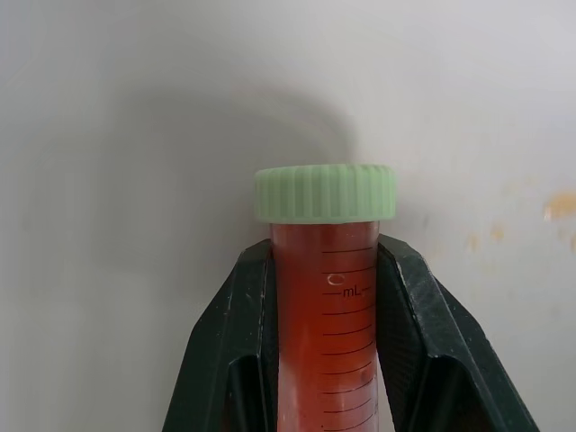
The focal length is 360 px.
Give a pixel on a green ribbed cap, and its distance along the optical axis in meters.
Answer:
(325,195), 0.076 meters

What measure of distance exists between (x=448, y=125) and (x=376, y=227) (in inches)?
1.65

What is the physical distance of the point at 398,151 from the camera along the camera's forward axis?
10.2 centimetres

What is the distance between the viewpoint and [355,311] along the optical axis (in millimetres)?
80

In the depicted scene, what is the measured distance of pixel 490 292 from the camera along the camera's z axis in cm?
11.0

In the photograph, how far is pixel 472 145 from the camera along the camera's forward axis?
0.10 m

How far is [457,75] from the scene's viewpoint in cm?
9.9

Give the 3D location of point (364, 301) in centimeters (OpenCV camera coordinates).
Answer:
(1.8, 1.9, 8.1)

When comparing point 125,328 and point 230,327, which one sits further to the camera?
point 125,328

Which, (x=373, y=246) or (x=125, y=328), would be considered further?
(x=125, y=328)

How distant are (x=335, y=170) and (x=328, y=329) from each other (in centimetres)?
3.6

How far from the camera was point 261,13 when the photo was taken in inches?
3.72

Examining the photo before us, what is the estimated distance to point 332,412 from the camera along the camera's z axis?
3.30 inches

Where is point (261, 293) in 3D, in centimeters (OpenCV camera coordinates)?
(-0.5, 1.5, 7.1)

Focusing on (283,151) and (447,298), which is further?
(283,151)

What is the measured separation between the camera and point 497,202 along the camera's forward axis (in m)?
0.11
